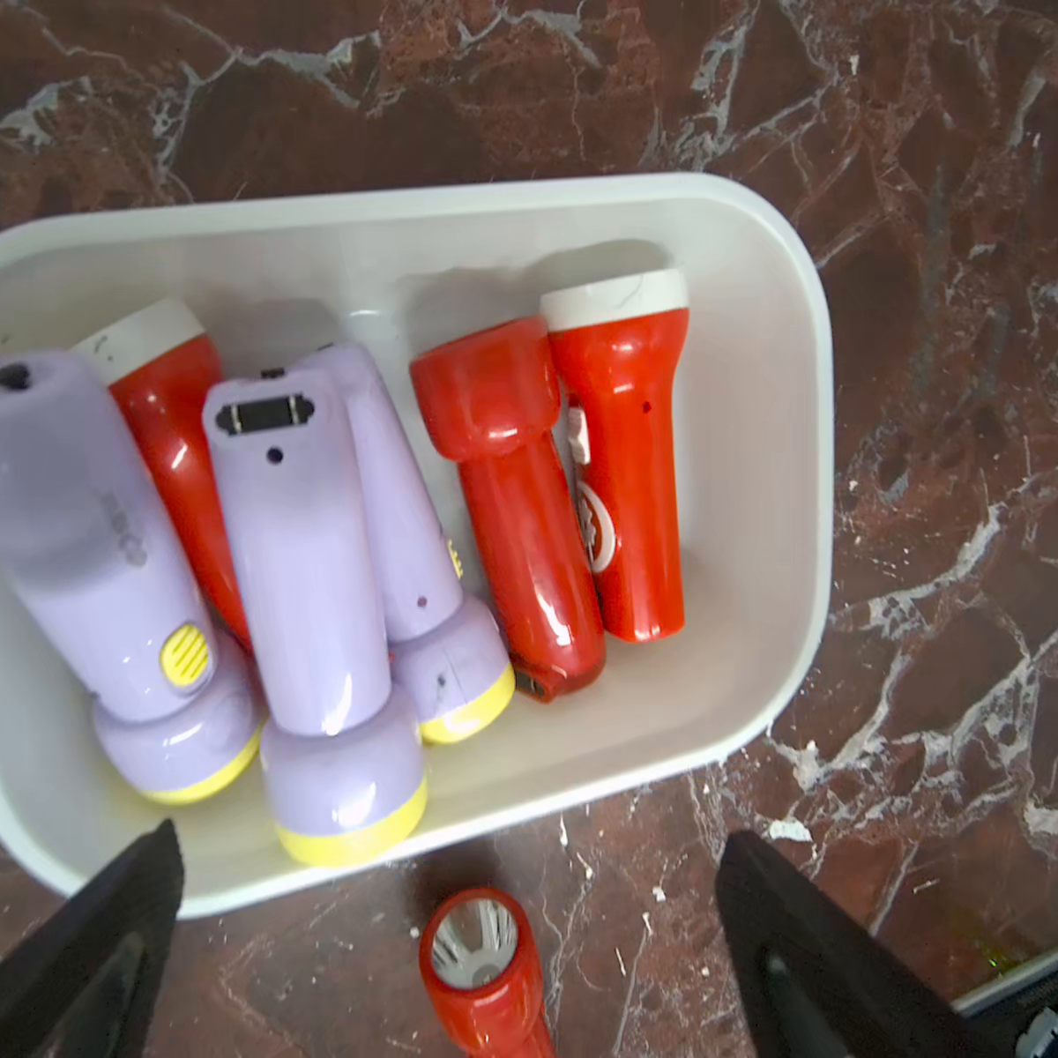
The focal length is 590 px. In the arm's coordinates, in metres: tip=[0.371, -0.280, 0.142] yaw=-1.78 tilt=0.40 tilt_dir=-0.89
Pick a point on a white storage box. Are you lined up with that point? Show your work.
White storage box: pixel (786, 367)
Going straight down, the gripper lands at: (383, 684)
Error right in the image ≈ 0.130 m
Error up in the image ≈ 0.082 m
Image right, in the arm's axes = (cos(yaw), sin(yaw)) = (cos(-1.78), sin(-1.78)) = (-0.208, -0.978)
Image up, in the arm's axes = (-sin(yaw), cos(yaw)) = (0.978, -0.208)
Move = error right · image right + error up · image up = 0.130 · (-0.208, -0.978) + 0.082 · (0.978, -0.208) = (0.053, -0.144) m
Goal = tip + move = (0.371, -0.280) + (0.053, -0.144) = (0.424, -0.424) m
Distance to move = √(0.053² + (-0.144)²) = 0.153 m
Lined up (within 0.02 m)? 0.153 ≥ 0.02, so no
